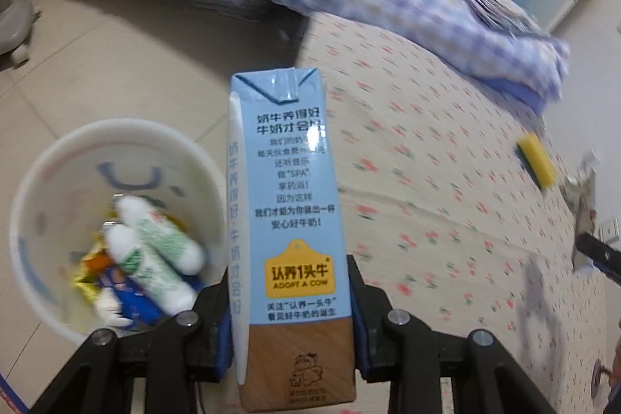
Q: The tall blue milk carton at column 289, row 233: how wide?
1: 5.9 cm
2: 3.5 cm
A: 2
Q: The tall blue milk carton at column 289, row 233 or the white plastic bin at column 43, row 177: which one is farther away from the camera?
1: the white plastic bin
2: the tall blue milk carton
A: 1
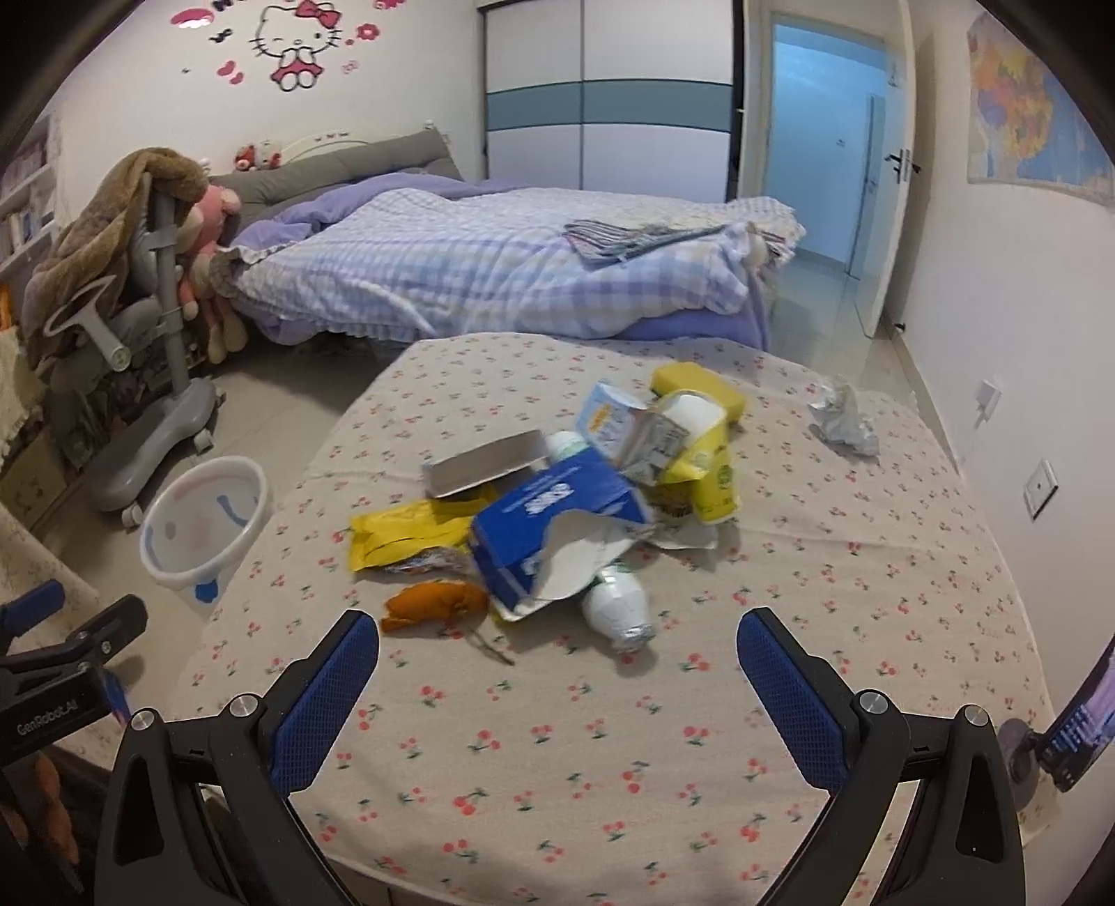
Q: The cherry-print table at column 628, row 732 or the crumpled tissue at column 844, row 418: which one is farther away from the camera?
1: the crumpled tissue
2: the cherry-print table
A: 1
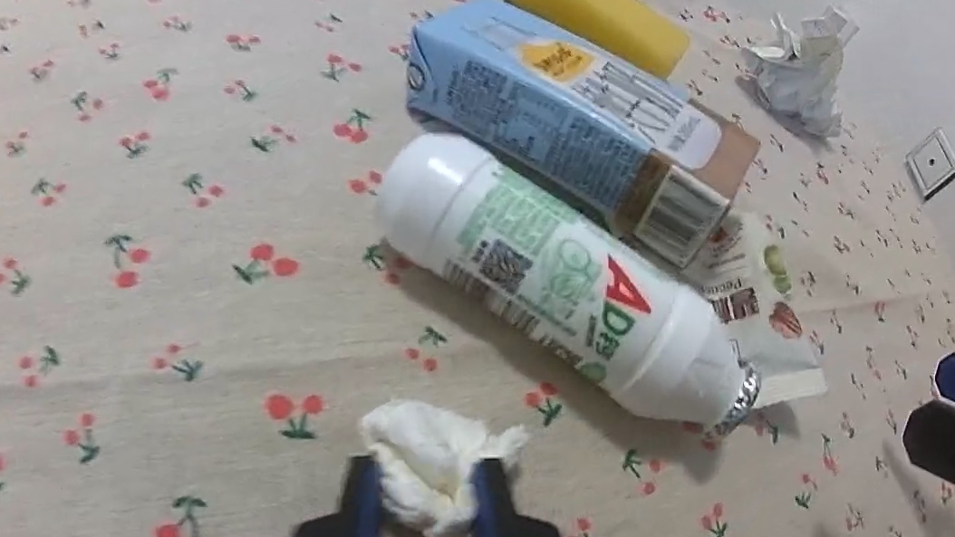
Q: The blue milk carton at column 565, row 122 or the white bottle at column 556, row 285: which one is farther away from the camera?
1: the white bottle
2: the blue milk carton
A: 2
